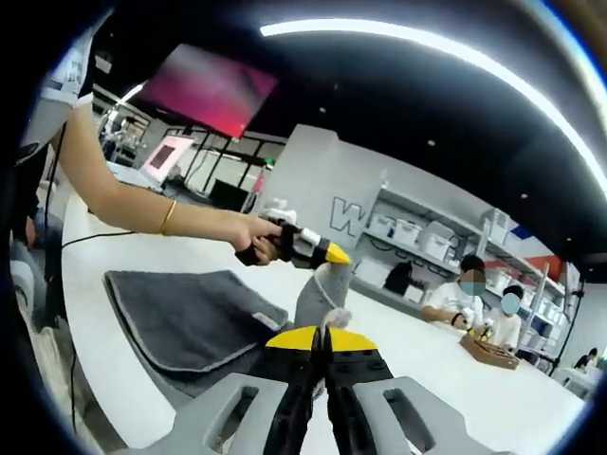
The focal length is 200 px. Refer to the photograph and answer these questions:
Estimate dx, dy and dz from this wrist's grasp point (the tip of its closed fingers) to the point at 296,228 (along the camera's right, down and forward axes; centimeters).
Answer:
(-4.0, -6.8, 20.3)

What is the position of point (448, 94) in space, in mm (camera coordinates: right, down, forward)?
(1525, -1625, 1457)

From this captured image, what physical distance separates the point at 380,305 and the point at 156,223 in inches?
43.99

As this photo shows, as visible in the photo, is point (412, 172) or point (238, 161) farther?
point (238, 161)

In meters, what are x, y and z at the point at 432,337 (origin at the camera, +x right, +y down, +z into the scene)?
(0.568, 0.484, 0.749)

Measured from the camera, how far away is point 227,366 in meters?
0.208

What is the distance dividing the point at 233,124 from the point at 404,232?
2209 mm

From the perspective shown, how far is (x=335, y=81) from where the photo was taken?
2.157m

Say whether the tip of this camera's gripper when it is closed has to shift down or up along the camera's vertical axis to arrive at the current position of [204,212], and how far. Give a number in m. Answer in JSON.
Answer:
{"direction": "up", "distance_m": 0.093}

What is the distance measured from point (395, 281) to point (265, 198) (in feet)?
8.269

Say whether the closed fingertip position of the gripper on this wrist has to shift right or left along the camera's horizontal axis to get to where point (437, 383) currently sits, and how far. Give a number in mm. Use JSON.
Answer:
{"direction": "right", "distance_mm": 300}

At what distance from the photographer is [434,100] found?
5.477ft

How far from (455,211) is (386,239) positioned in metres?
1.652

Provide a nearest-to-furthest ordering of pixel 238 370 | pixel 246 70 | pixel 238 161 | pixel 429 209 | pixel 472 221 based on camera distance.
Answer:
1. pixel 238 370
2. pixel 246 70
3. pixel 429 209
4. pixel 472 221
5. pixel 238 161

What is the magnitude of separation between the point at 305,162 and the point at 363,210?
51.56 inches

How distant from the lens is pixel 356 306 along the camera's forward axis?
2.775ft

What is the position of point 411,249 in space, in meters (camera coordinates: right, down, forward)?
(1.127, 0.150, 2.145)

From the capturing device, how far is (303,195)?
10.957 feet

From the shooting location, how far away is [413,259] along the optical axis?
293.8cm

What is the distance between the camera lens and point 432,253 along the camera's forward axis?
216.1 cm

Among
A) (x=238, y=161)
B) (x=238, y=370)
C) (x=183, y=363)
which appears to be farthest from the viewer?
(x=238, y=161)

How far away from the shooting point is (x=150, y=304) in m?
0.219

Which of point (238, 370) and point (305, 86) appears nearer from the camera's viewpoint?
point (238, 370)

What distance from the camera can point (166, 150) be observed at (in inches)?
26.56

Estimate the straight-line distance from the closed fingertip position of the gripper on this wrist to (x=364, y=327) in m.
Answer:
0.571

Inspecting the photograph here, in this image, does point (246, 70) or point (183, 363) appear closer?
point (183, 363)

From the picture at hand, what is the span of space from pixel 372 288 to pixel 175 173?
348.4 centimetres
